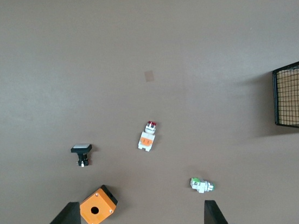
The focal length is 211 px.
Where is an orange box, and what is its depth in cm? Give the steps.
Pixel: (97, 206)
Opposite edges: (89, 196), (107, 218)
Size in pixels = √((107 - 89)² + (218 - 196)²) = 28 px
Real size ≈ 7.6 cm
Depth = focal length × real size / size in pixels = 211 × 7.6 / 28 = 57.3 cm
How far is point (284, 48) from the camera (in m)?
0.582
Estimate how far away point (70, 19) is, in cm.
57.8
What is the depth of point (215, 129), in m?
0.605
